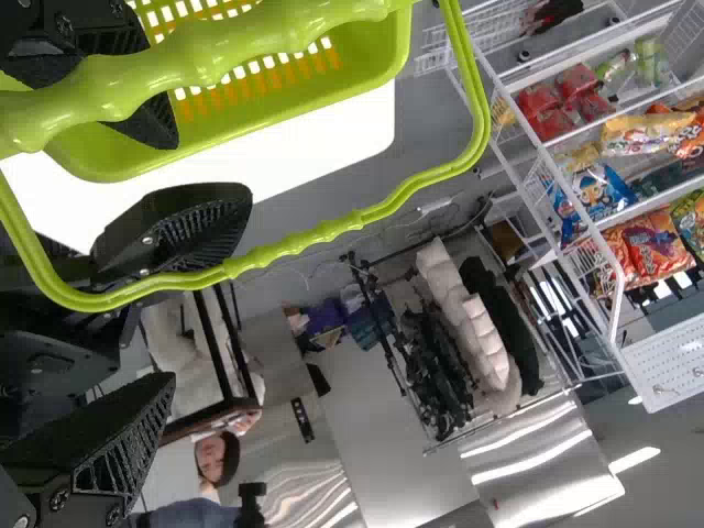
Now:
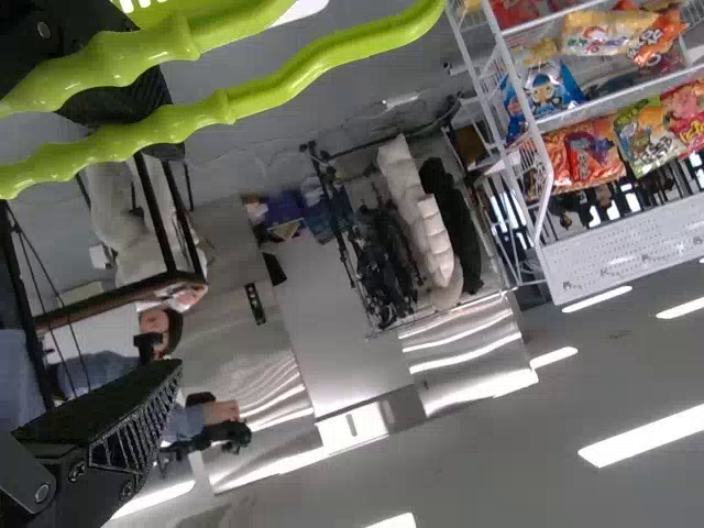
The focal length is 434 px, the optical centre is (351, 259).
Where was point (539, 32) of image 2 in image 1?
[578, 139]
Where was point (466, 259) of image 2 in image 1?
[522, 358]
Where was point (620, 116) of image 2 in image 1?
[676, 207]
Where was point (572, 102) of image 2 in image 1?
[622, 200]
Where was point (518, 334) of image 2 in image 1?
[588, 433]
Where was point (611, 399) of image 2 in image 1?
out of view
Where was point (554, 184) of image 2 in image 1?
[623, 282]
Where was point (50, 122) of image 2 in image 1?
hidden
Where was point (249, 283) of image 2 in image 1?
[295, 397]
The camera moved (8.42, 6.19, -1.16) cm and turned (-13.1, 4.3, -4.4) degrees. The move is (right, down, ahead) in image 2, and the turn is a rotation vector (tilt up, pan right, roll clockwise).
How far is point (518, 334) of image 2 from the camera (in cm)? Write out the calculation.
Match in image 1: (588, 433)
Lens distortion: small
With the camera's turn undone = (588, 433) rotated by (13.1, -4.3, 4.4) degrees = (525, 336)
Disparity in x = 525 - 518 = 7 px, too small to triangulate
Estimated depth ≈ 366.4 cm
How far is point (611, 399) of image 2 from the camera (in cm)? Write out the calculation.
Match in image 1: out of view, so can't triangulate
Estimated depth ≈ 358.2 cm
